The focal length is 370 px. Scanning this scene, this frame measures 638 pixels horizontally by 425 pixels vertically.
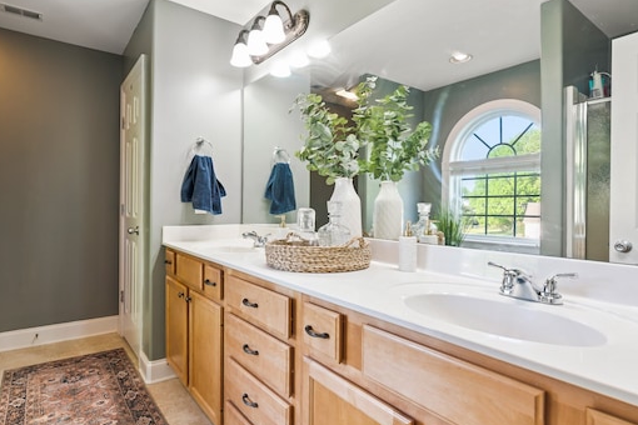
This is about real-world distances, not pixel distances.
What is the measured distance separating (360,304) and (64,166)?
2.88 metres

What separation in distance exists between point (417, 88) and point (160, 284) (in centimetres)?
186

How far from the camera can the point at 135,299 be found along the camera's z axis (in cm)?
246

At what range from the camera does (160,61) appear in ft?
7.23

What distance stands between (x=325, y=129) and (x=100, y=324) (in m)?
2.57

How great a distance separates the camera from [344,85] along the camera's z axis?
1.81 m

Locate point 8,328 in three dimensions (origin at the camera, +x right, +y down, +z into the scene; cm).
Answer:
(-230, 86, 253)

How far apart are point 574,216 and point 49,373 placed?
9.32ft

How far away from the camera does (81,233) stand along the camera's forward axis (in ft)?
9.31

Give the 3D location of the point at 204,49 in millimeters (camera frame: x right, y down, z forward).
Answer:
(-772, -1094, 2386)

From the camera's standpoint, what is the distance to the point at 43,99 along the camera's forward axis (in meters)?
2.65

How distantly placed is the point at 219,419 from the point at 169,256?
3.26ft

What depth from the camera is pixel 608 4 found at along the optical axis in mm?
999

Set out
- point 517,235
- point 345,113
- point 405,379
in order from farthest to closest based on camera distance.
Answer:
point 345,113, point 517,235, point 405,379

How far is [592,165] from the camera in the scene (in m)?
1.04

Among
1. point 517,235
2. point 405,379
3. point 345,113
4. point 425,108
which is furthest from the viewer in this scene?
point 345,113

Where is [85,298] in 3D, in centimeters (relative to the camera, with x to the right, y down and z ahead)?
(-191, 70, 285)

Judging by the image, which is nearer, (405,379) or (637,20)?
(405,379)

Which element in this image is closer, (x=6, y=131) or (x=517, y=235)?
(x=517, y=235)

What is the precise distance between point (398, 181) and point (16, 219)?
2795 millimetres

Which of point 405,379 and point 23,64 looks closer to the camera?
point 405,379

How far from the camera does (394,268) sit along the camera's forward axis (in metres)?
1.48

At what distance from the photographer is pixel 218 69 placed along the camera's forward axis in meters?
2.45
